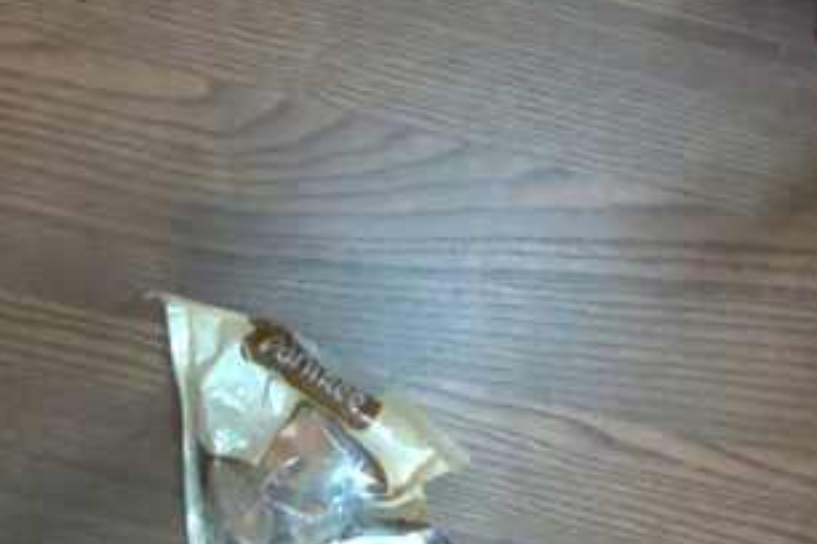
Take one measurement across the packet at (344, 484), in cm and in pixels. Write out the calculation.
Actual size ≈ 12.3 cm
Edges: (187, 498), (437, 477)
Size in the image = √((437 − 187)² + (498 − 477)²) = 251 px
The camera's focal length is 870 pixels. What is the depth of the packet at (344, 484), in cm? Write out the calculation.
Distance from the camera = focal length × actual size / size in the image = 870 × 12.3 / 251 = 42.6 cm
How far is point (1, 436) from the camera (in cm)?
41.3
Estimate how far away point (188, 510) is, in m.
0.42
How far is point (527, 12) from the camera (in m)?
0.44
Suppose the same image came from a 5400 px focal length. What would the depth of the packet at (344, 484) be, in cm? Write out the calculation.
Distance from the camera = focal length × actual size / size in the image = 5400 × 12.3 / 251 = 264.6 cm
